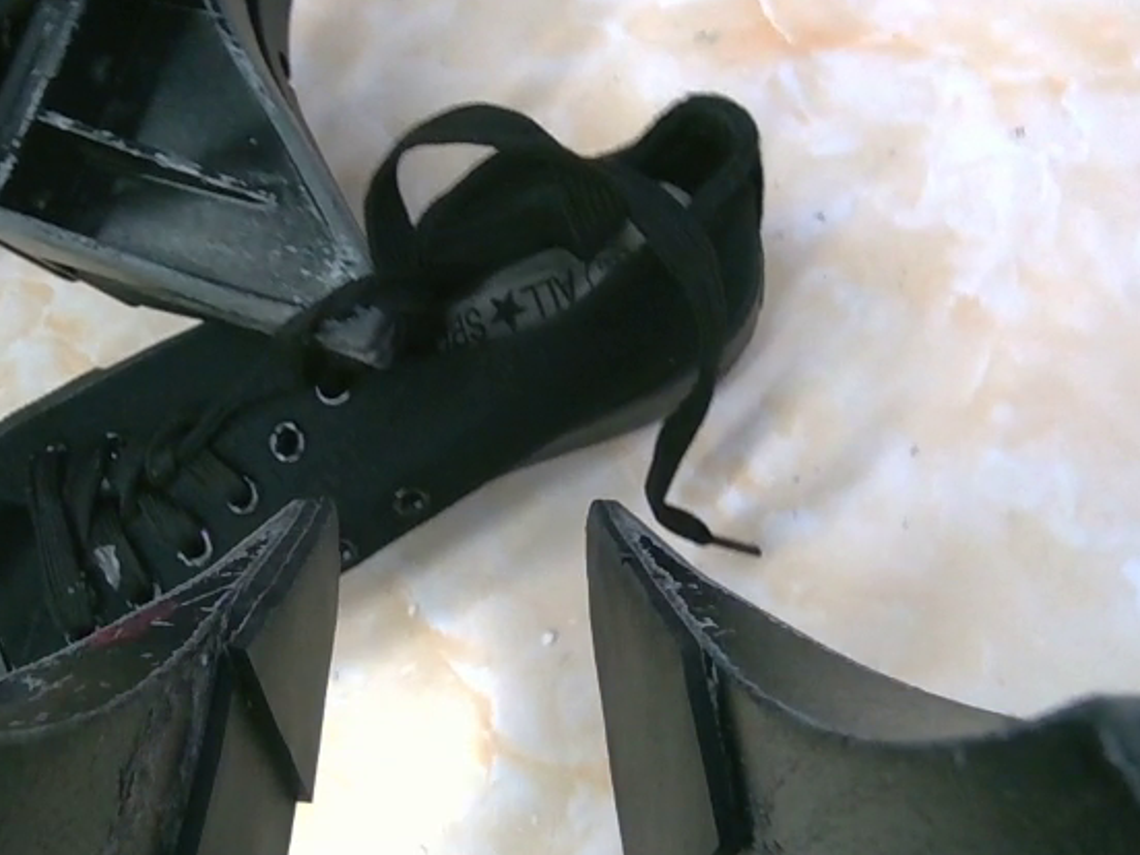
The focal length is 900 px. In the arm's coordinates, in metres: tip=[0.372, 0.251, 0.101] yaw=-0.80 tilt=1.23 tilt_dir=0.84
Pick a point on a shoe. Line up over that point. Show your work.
Shoe: at (566, 290)
Spot straight below the gripper: (527, 594)
Offset right in the picture: about 0.018 m
Offset up in the picture: about 0.053 m
Picture right, in the arm's axes = (cos(yaw), sin(yaw)) = (cos(-0.80), sin(-0.80)) = (0.697, -0.717)
Picture up, in the arm's axes = (-sin(yaw), cos(yaw)) = (0.717, 0.697)
Move = offset right * picture right + offset up * picture up = 0.018 * (0.697, -0.717) + 0.053 * (0.717, 0.697) = (0.051, 0.024) m
Target = tip + move = (0.372, 0.251) + (0.051, 0.024) = (0.423, 0.275) m
Distance to move = sqrt(0.051^2 + 0.024^2) = 0.056 m
Lined up before moving (within 0.02 m)? 0.056 >= 0.02, so no
